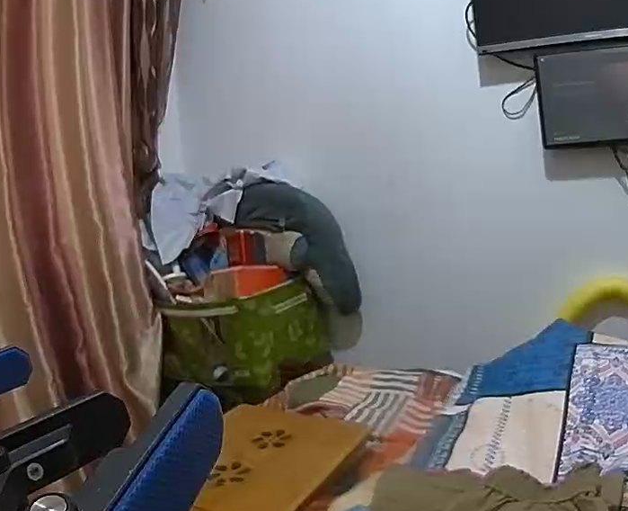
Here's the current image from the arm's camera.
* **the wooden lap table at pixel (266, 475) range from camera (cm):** 91.0
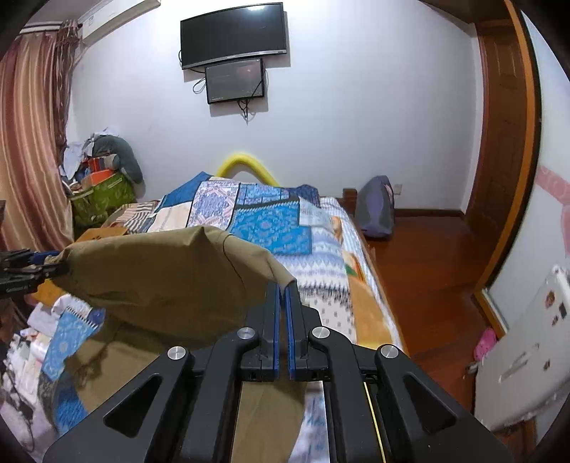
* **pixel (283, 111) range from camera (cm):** 134.9
